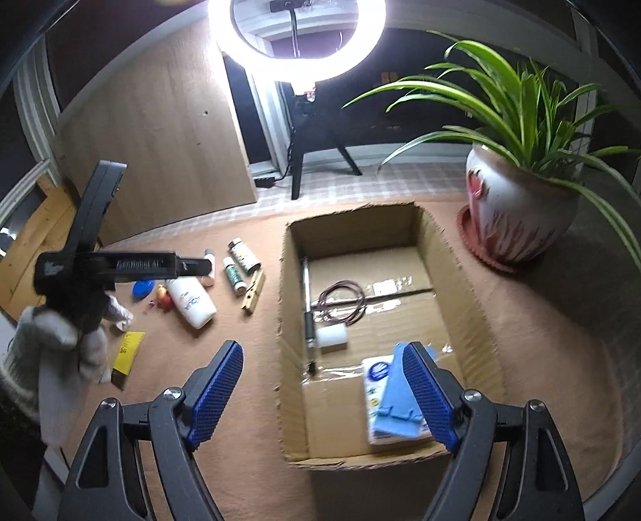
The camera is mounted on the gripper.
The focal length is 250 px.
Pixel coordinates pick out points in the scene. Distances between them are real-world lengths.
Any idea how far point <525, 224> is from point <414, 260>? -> 14.6 cm
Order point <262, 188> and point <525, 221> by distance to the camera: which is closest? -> Point <525, 221>
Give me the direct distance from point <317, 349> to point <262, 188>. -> 38.4 cm
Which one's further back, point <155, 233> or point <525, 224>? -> Point <155, 233>
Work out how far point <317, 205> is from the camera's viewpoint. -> 41.5 cm
